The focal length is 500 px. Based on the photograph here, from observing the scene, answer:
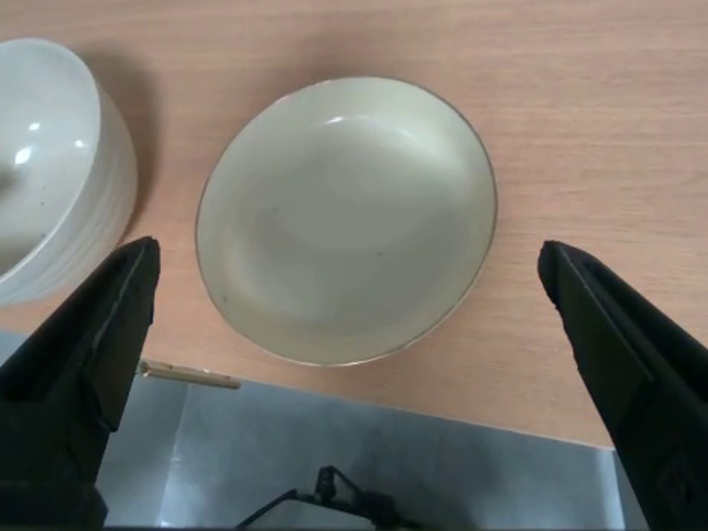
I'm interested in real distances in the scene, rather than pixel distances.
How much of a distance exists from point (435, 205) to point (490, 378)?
0.09m

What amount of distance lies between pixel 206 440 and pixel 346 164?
92.8cm

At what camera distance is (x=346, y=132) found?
0.921ft

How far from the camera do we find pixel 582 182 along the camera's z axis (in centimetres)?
24.6

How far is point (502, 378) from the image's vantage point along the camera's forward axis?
225mm

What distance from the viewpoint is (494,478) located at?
0.87 meters

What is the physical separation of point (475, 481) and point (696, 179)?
30.16 inches

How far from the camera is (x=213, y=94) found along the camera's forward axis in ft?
1.05

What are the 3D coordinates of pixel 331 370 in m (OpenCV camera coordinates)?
(-0.011, 0.052, 0.243)

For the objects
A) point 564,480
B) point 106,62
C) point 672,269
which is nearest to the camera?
point 672,269

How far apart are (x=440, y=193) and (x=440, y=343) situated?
0.246 feet

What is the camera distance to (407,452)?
921mm

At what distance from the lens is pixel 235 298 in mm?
250

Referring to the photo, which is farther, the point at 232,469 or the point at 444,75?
the point at 232,469

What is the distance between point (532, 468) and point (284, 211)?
0.77 m

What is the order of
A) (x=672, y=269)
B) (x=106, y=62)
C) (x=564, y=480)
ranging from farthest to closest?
1. (x=564, y=480)
2. (x=106, y=62)
3. (x=672, y=269)

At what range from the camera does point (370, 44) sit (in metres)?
0.30

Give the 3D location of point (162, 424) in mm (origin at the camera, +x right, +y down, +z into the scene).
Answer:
(-384, 320, 970)

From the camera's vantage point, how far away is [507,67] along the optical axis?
27.5 cm

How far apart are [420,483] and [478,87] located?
800 millimetres

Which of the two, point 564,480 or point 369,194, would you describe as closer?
point 369,194

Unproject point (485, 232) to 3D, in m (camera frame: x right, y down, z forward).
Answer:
(0.062, -0.015, 0.239)

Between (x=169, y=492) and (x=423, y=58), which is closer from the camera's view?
(x=423, y=58)
